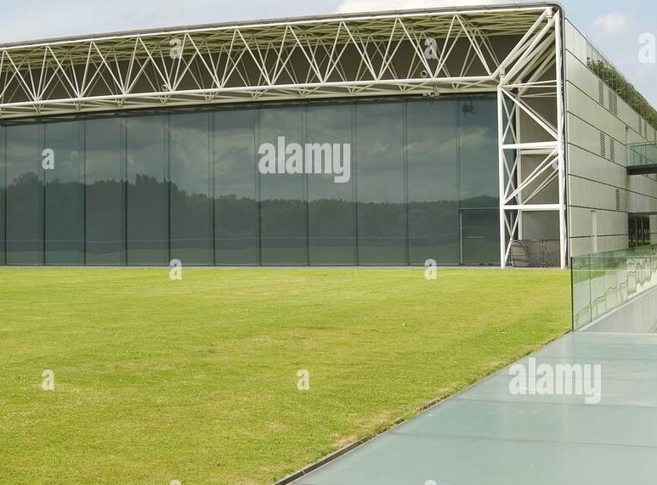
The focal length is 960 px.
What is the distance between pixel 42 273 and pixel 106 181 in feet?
29.2

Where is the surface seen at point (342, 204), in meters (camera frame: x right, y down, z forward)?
(0.68, -1.81, 45.43)

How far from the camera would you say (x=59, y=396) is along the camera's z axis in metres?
10.8

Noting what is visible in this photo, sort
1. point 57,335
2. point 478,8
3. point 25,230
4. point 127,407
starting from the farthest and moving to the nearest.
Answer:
point 25,230
point 478,8
point 57,335
point 127,407

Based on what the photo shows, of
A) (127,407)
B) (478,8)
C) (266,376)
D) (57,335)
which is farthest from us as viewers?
(478,8)

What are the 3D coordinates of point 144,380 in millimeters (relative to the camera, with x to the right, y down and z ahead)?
(-2277, 1696, 11932)

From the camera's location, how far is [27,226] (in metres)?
50.7

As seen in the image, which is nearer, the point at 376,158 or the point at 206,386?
the point at 206,386

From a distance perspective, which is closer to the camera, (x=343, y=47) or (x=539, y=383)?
(x=539, y=383)

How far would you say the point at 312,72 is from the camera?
45493 mm

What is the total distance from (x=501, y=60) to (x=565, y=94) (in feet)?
12.3

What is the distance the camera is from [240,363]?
13.4 m

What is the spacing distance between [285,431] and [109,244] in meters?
41.9

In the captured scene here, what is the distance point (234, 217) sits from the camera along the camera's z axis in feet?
154

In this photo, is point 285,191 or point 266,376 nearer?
point 266,376

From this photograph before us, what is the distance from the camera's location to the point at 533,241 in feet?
138

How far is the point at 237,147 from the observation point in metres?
47.0

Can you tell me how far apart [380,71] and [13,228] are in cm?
2173

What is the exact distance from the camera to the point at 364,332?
17298 mm

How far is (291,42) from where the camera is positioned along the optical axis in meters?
45.1

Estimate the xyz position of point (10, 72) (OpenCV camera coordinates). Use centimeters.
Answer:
(-1693, -905, 5061)

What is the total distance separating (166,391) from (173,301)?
1334 cm

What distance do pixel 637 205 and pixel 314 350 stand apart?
4955 cm
